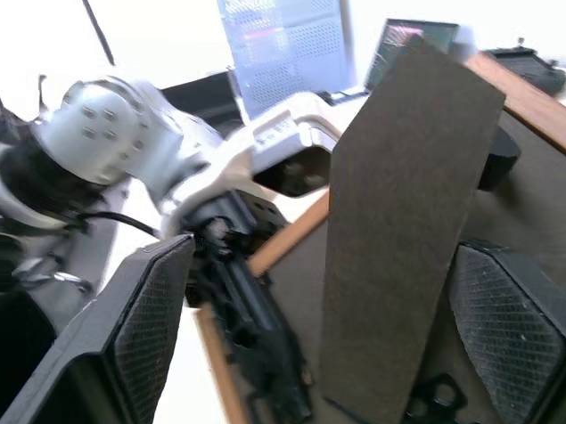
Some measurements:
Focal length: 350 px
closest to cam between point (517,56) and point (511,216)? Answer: Measured from the camera, the closer of point (517,56) and point (511,216) is point (511,216).
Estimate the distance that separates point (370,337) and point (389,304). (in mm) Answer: The real-world distance between point (370,337) and point (389,304) is approximately 14 mm.
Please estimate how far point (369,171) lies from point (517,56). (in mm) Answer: Point (369,171) and point (517,56) are 638 mm apart.
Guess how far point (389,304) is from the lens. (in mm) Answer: The camera sees point (389,304) at a depth of 103 mm.
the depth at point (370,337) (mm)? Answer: Looking through the camera, point (370,337) is about 109 mm away.
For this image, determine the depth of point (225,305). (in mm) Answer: The distance between the lens and point (225,305) is 152 mm.
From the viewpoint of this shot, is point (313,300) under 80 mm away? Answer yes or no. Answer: no
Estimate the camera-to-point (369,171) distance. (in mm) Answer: The distance between the lens and point (369,171) is 101 mm.
